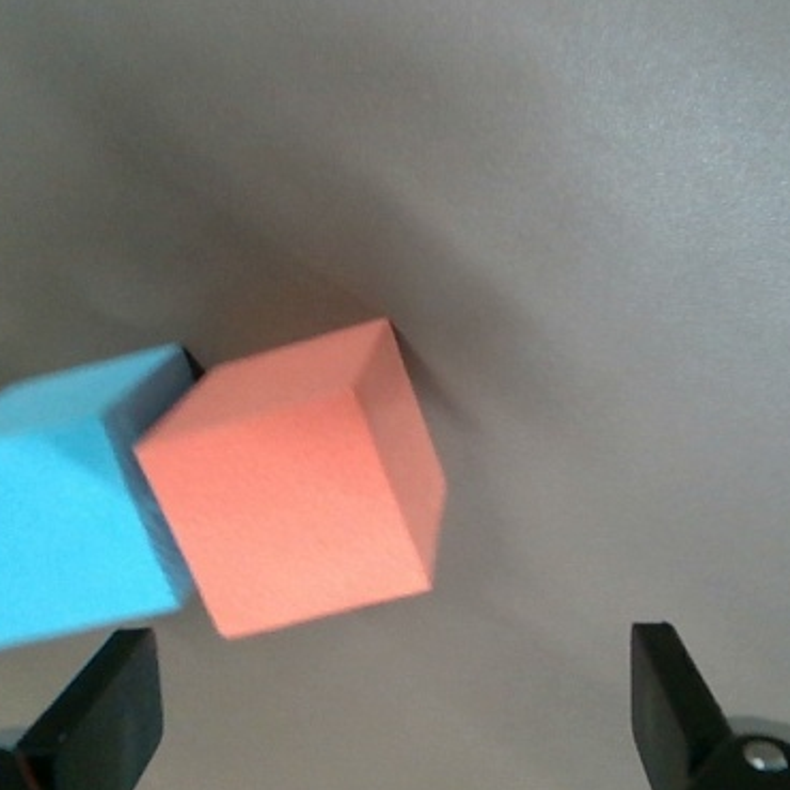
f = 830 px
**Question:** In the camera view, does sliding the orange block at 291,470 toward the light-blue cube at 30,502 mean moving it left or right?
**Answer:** Left

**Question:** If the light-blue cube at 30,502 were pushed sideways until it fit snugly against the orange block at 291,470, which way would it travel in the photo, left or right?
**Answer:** Right

